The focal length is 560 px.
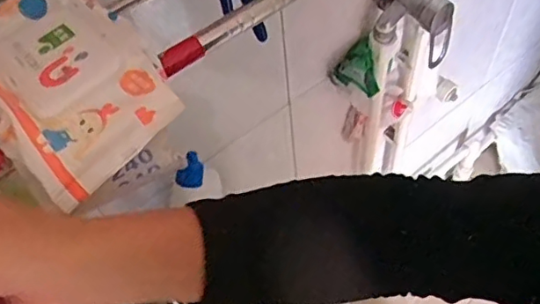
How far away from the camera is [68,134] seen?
358mm

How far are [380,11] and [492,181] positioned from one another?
1.628 feet

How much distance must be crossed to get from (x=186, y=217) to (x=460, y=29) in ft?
3.743

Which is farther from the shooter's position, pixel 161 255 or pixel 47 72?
pixel 47 72

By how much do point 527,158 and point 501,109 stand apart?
0.169 meters

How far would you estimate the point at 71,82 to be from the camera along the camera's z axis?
0.376m

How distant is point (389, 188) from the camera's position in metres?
0.403

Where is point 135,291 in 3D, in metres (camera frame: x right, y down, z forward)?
(-0.076, 0.080, 0.333)

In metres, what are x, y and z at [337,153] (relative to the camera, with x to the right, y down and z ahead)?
(0.126, 0.003, 1.042)

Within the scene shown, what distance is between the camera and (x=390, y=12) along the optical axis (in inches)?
31.62

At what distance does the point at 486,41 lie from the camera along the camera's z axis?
1327 mm

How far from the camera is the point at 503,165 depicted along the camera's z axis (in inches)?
66.83

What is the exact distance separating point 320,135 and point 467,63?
58.2cm

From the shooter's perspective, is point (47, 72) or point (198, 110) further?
point (198, 110)

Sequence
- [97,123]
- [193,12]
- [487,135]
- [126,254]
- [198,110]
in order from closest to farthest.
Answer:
[126,254]
[97,123]
[193,12]
[198,110]
[487,135]

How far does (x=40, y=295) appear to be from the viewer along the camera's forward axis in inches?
12.33

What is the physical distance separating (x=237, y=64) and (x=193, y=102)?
109 millimetres

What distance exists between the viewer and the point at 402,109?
1.010 metres

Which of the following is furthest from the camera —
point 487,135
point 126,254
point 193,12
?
point 487,135

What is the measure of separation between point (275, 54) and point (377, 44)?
0.505ft

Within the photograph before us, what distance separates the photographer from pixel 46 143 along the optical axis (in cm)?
35.2

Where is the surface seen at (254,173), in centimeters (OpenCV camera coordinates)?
(-2.6, 3.7, 99.3)

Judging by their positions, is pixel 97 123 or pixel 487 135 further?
pixel 487 135
